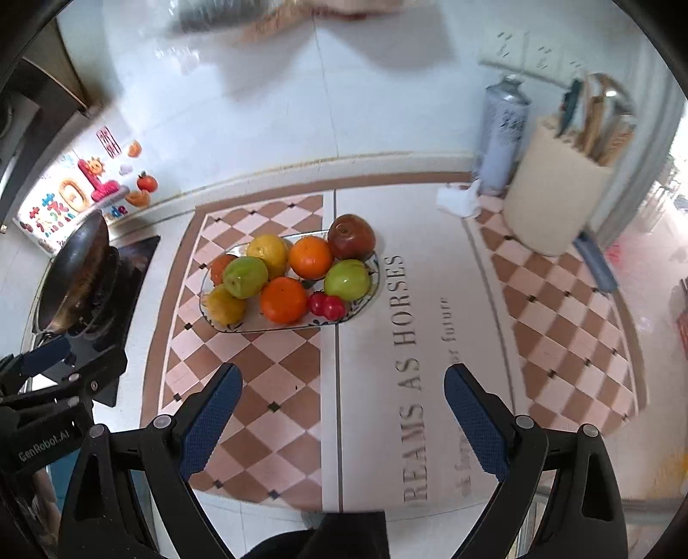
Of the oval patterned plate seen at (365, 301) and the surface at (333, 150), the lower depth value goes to the oval patterned plate seen at (365, 301).
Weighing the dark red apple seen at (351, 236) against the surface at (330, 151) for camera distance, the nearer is the dark red apple seen at (351, 236).
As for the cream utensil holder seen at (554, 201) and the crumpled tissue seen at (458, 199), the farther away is the crumpled tissue.
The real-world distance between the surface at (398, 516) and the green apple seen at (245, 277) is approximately 35.9 cm.
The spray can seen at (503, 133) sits 32.9 cm from the camera.
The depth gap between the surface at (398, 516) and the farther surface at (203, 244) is 25.2 cm.
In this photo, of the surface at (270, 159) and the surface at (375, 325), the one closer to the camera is the surface at (375, 325).
